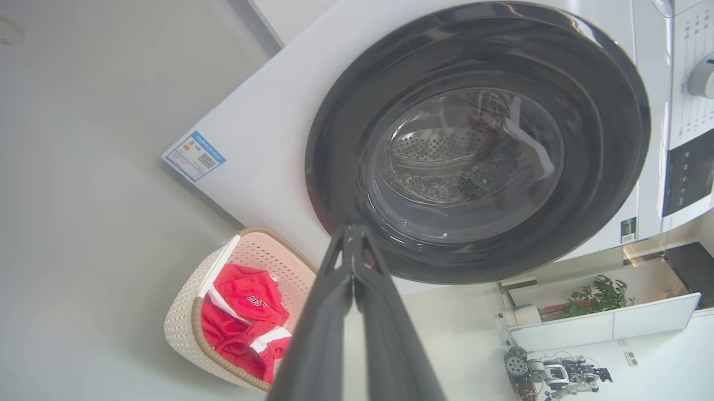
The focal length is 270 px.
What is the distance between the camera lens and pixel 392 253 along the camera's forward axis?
52.3cm

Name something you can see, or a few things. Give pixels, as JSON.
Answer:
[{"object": "basket", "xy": [187, 321]}]
